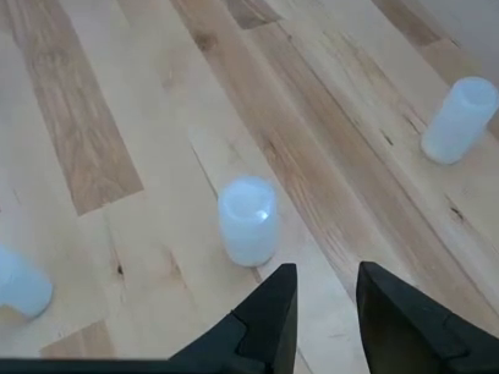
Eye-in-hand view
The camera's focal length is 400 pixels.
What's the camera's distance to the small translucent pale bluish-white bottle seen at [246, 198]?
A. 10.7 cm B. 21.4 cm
B. 21.4 cm
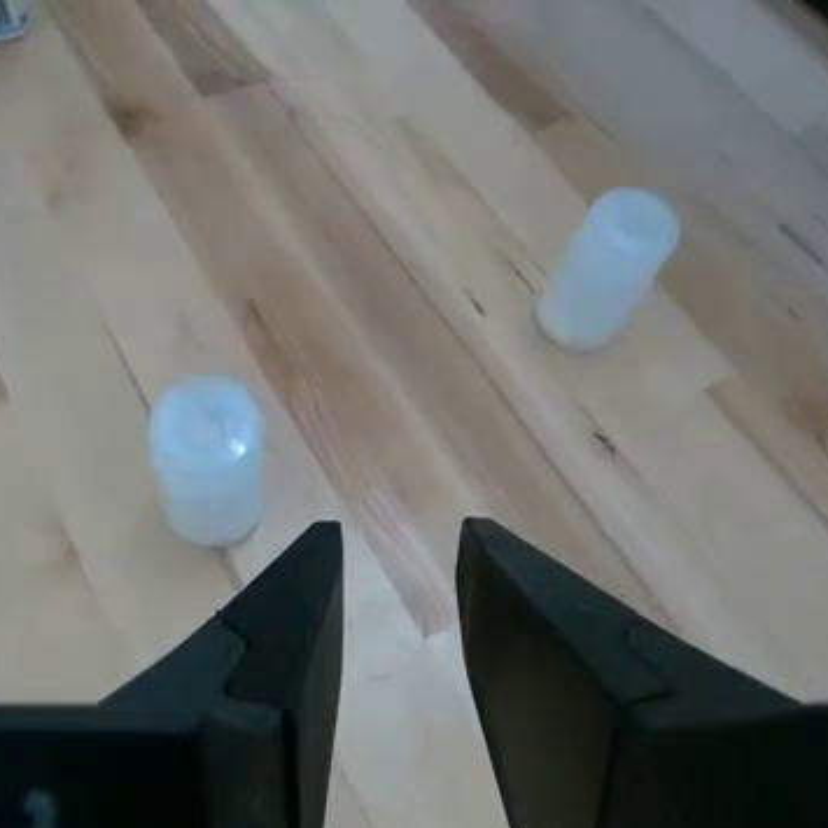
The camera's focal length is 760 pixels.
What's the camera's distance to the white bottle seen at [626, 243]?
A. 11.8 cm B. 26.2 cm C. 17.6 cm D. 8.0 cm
B. 26.2 cm
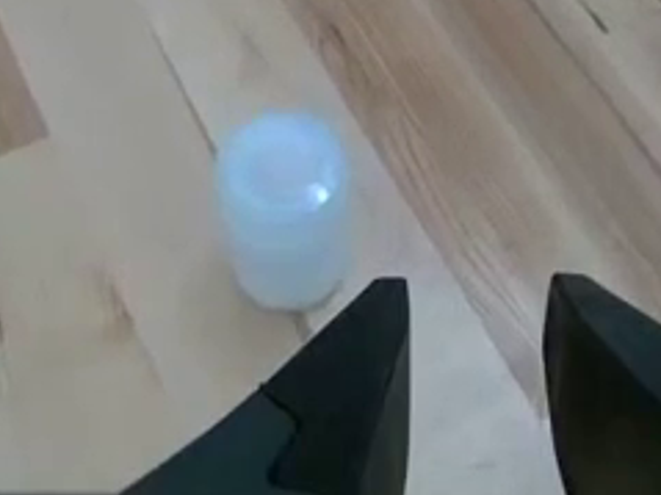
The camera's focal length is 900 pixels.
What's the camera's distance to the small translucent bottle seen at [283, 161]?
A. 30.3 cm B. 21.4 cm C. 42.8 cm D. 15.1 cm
B. 21.4 cm
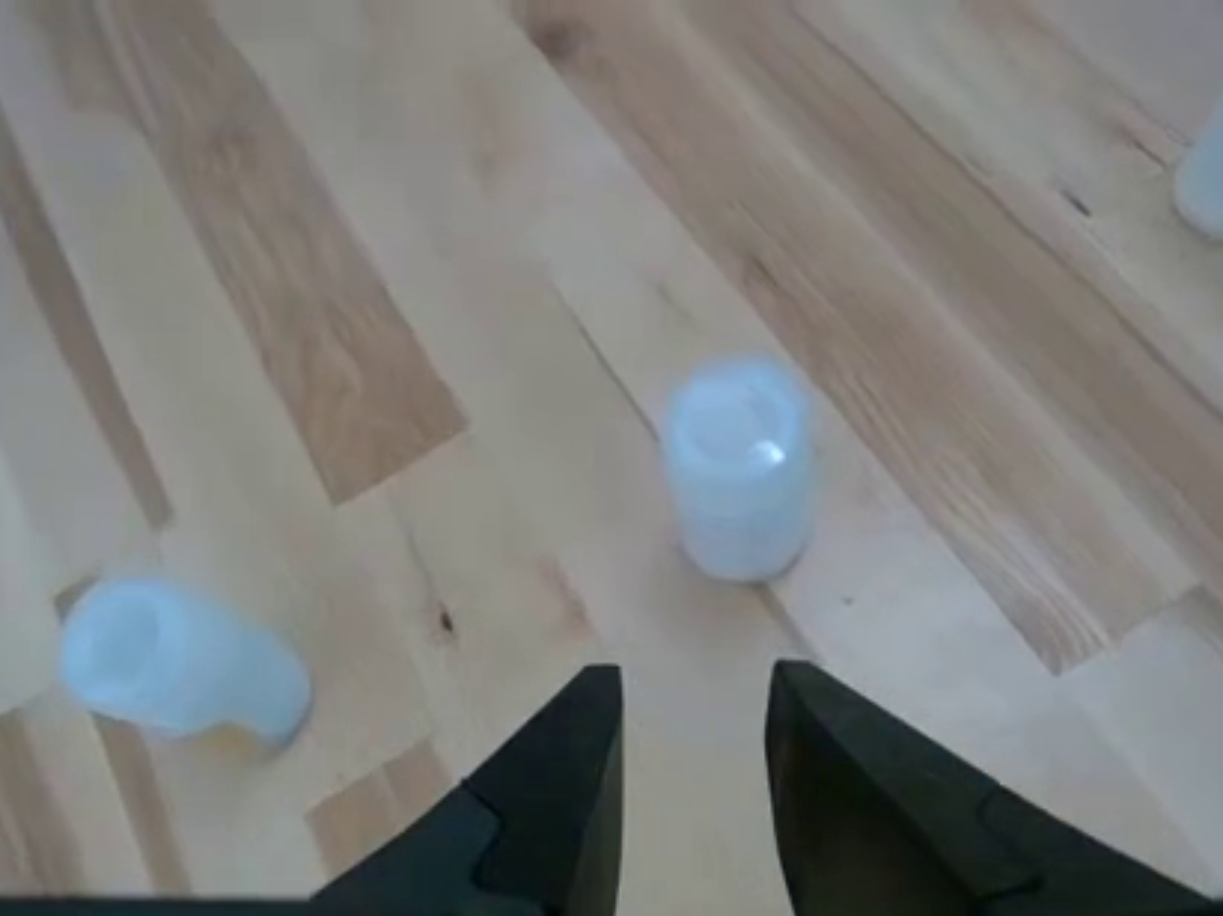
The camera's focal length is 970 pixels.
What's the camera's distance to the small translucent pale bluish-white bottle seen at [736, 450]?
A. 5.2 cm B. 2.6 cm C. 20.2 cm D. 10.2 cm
C. 20.2 cm
